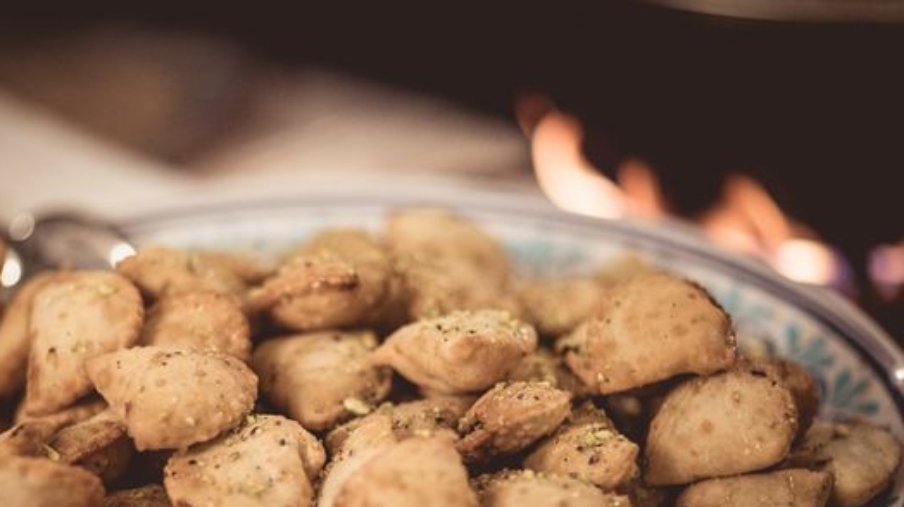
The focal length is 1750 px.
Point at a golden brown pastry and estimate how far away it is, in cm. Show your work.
Pixel: (651, 335)
Endpoints: (566, 352), (730, 319)
Apparent span = √((730 − 566)² + (352 − 319)²) = 167 px
Actual span ≈ 6.7 cm
Distance from the camera = focal length × actual span / apparent span = 1750 × 6.7 / 167 = 70.2 cm
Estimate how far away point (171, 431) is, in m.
0.663
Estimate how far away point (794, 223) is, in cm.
93.6
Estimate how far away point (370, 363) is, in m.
0.725
